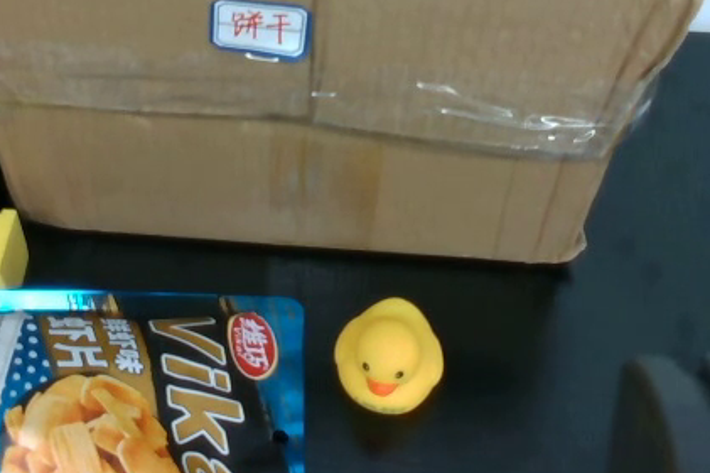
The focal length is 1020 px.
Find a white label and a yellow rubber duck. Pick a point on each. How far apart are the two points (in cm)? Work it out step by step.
White label: at (263, 31), depth ≈ 39.3 cm
Yellow rubber duck: at (388, 352), depth ≈ 42.9 cm
Difference in the image plane ≈ 14.0 cm
Depth difference = 42.9 − 39.3 = 3.6 cm
Distance = √(difference in the image plane² + depth difference²) = √(14.0² + 3.6²) = 14.5 cm
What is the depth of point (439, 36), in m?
0.387
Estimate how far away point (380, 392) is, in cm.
43.3
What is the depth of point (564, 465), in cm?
44.0
